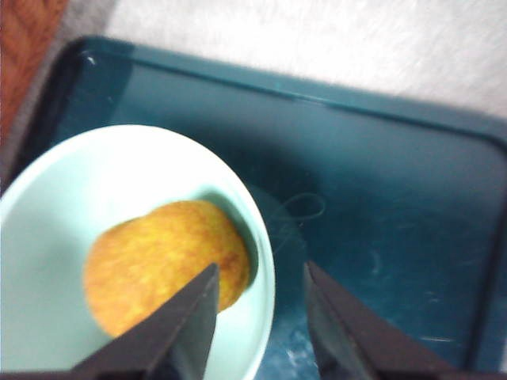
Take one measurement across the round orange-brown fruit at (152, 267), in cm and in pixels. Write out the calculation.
Physical size ≈ 7.0 cm
Edges: (83, 284), (245, 245)
Size in pixels = √((245 - 83)² + (284 - 245)²) = 167 px
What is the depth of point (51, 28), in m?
0.227
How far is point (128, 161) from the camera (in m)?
0.161
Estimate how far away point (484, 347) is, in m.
0.151
